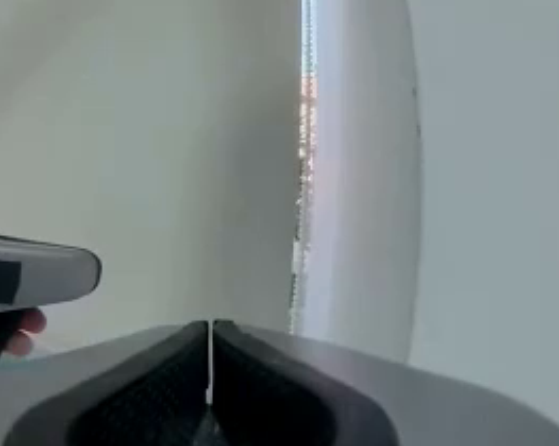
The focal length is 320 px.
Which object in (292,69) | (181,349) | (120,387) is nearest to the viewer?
(120,387)

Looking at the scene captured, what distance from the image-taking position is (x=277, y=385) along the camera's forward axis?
0.083m

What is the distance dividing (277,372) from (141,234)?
25.4cm

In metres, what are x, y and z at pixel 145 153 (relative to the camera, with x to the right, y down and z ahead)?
(-0.133, -0.067, 0.296)

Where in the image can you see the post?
(432, 83)

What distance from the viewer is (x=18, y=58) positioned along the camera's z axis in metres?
0.302

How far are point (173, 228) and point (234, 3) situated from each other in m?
0.249

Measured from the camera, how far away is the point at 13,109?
302 millimetres

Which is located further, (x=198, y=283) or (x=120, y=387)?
(x=198, y=283)

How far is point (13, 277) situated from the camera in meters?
0.111

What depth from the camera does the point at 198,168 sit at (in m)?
0.294

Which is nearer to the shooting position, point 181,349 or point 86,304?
point 181,349

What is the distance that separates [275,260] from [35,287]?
20.1cm

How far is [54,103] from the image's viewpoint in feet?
0.985

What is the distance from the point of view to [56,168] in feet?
0.987

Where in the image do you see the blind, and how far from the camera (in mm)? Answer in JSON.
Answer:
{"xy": [132, 39], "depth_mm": 296}

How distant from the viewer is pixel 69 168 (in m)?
0.300

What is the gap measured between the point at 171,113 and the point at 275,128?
107 millimetres

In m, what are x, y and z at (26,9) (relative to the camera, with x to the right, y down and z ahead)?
(-0.353, -0.296, 0.301)
